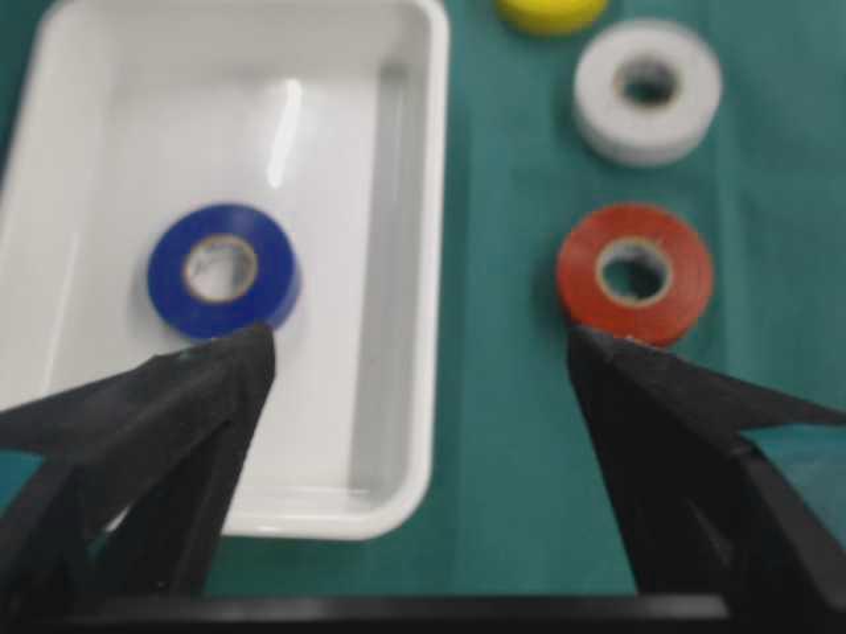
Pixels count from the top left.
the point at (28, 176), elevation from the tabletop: 0.04 m
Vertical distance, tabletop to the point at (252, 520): 0.04 m
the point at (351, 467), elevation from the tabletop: 0.00 m
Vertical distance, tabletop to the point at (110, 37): 0.02 m
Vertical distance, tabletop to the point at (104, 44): 0.02 m
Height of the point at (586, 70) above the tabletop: 0.02 m
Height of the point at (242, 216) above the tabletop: 0.02 m
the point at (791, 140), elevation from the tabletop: 0.00 m
